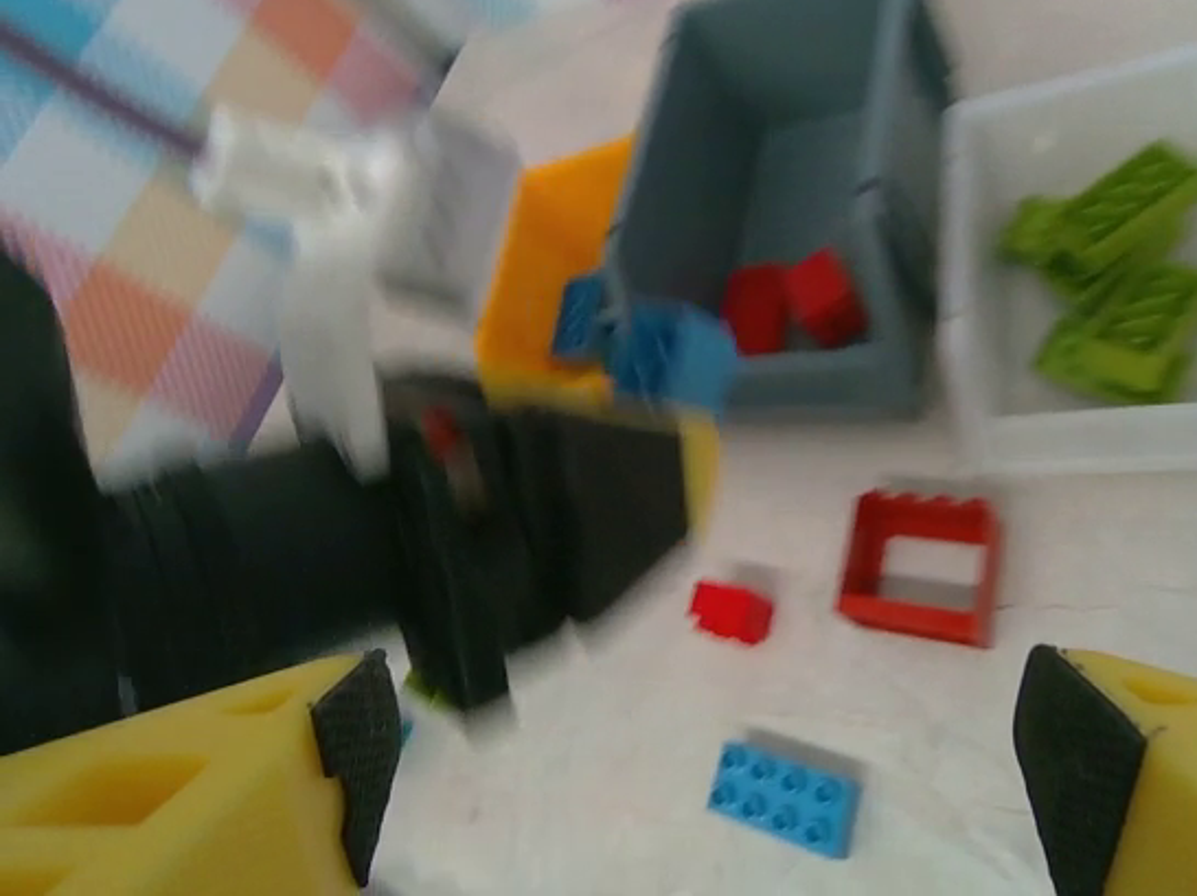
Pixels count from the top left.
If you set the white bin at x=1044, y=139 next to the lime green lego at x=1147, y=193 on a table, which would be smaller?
the lime green lego
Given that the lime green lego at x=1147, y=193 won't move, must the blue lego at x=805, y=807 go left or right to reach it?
right
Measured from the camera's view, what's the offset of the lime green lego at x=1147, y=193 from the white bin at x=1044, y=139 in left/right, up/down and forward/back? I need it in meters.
right by 0.03 m / down by 0.03 m / back by 0.03 m
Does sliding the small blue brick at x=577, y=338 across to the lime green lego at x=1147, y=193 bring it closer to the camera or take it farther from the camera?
closer
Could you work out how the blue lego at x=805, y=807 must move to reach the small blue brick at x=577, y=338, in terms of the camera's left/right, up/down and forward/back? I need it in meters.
left by 0.12 m / up by 0.21 m / forward by 0.20 m
